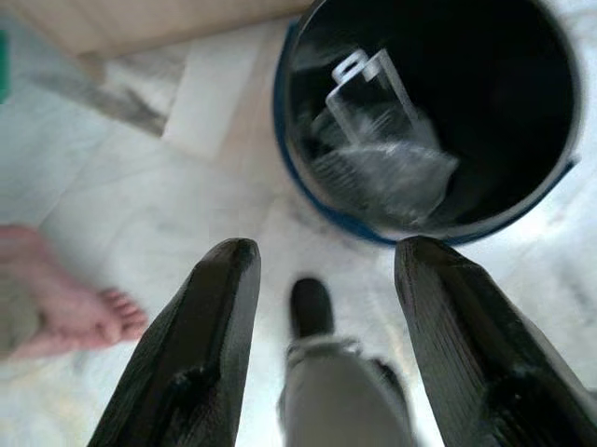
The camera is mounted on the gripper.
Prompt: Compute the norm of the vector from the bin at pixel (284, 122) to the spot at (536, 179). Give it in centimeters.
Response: They're about 25.3 cm apart.

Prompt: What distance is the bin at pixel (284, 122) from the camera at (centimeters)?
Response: Roughly 39.0 cm.

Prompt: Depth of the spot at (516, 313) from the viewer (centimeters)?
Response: Approximately 6.6 cm.

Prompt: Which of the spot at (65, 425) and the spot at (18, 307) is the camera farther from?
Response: The spot at (65, 425), I'd say.

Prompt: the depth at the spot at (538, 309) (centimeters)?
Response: The spot at (538, 309) sits about 60.0 cm away.

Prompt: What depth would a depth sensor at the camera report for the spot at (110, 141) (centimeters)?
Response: I'd say 68.4 cm.

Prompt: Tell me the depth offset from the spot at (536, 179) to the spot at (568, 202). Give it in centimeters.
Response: Roughly 26.6 cm farther from the camera.

